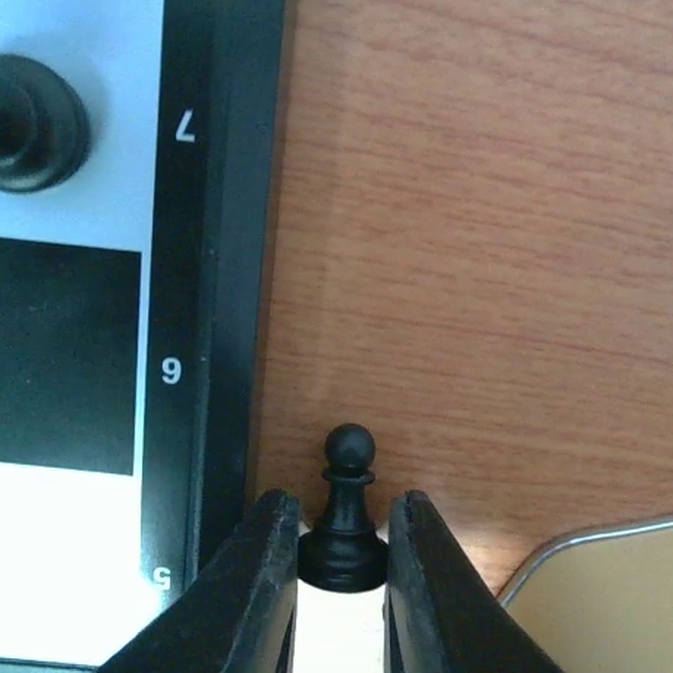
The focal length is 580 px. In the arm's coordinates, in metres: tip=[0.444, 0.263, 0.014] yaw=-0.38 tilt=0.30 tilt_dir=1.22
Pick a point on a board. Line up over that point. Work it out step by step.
Board: at (68, 332)
Going straight down, the gripper lands at: (348, 513)
Offset right in the image: about -0.037 m
Offset up in the image: about 0.035 m
Image right, in the arm's axes = (cos(yaw), sin(yaw)) = (cos(-0.38), sin(-0.38)) = (0.929, -0.371)
Image up, in the arm's axes = (-sin(yaw), cos(yaw)) = (0.371, 0.929)
Move = offset right * image right + offset up * image up = -0.037 * (0.929, -0.371) + 0.035 * (0.371, 0.929) = (-0.021, 0.046) m
Target = tip + move = (0.444, 0.263) + (-0.021, 0.046) = (0.423, 0.309) m
Distance to move = sqrt((-0.021)^2 + 0.046^2) = 0.051 m
Lined up to begin with (within 0.02 m)? 0.051 >= 0.02, so no
